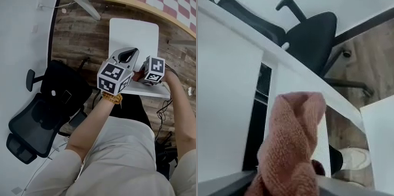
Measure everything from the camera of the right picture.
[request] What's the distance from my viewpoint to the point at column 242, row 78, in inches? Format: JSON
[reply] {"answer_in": 5.5}
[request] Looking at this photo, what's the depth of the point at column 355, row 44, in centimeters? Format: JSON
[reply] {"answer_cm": 110.7}
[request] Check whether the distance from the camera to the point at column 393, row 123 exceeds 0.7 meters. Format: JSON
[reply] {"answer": false}
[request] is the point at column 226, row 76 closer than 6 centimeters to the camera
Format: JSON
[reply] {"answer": false}
